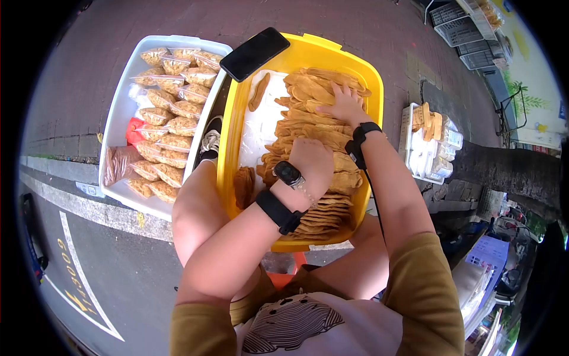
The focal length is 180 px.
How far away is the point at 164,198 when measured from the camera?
0.493 meters

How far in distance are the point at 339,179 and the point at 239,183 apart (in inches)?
11.51

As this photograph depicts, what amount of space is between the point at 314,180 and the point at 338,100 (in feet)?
0.874

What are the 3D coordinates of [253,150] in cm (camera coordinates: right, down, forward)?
(-14.6, -10.8, 58.0)

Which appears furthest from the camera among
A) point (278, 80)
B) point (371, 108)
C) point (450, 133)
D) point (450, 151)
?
point (450, 151)

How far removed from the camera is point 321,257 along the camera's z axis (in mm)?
1073

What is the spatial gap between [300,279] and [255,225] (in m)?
0.351

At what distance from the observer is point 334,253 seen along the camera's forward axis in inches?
42.31

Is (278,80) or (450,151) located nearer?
(278,80)

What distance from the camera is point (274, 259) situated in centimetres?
98.3

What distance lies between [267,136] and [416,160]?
71.2 cm

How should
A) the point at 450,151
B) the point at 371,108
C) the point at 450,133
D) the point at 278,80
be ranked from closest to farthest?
the point at 371,108, the point at 278,80, the point at 450,133, the point at 450,151

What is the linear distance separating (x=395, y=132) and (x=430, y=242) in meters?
0.825

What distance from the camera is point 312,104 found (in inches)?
18.91

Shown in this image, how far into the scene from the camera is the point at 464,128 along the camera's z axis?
1052 mm

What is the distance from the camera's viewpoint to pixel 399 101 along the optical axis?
0.813 m

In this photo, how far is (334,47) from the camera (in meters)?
0.396

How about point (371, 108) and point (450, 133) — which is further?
point (450, 133)

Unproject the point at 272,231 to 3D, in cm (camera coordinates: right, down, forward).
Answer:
(-3.1, 5.7, 21.2)

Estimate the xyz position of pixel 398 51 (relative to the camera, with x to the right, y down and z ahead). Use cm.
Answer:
(61.1, -80.0, 76.1)

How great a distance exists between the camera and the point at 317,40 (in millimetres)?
383

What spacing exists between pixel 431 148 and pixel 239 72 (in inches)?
36.48
